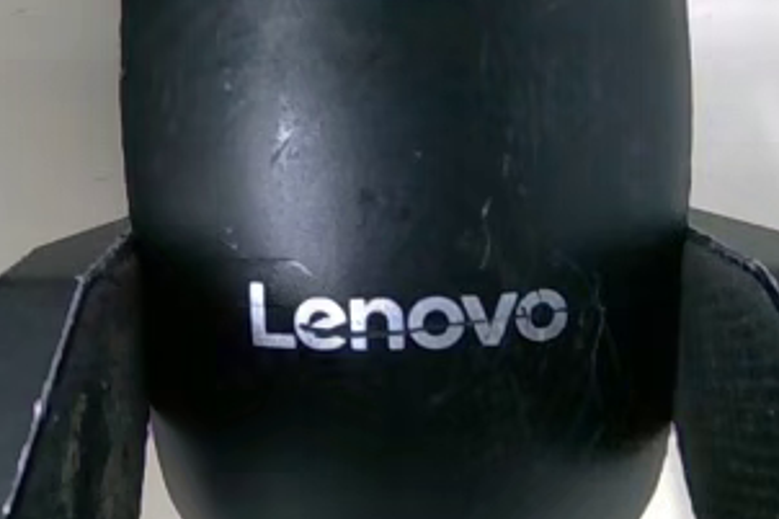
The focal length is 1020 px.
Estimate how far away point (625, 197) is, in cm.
8.5
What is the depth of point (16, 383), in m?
0.066
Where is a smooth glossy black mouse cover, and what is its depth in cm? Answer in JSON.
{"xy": [406, 60], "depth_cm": 8.3}
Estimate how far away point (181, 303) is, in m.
0.087
